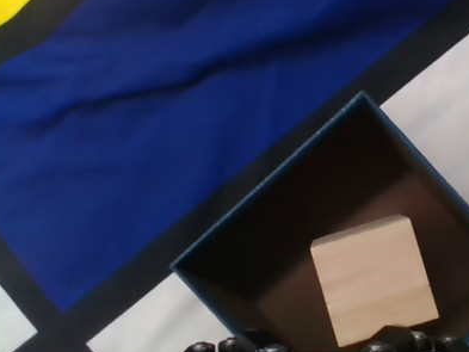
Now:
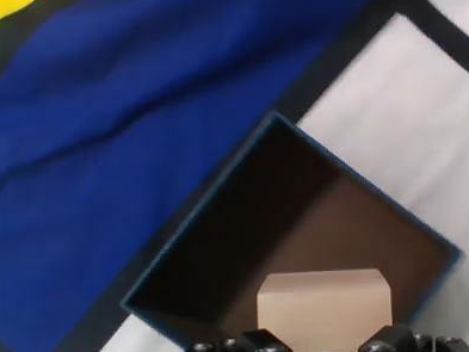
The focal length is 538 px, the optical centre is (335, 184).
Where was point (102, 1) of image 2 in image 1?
out of view
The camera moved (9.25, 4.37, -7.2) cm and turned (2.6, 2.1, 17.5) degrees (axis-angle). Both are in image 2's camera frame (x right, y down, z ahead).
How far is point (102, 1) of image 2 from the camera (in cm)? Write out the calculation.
Match in image 1: out of view, so can't triangulate
Depth by eye: about 43.4 cm
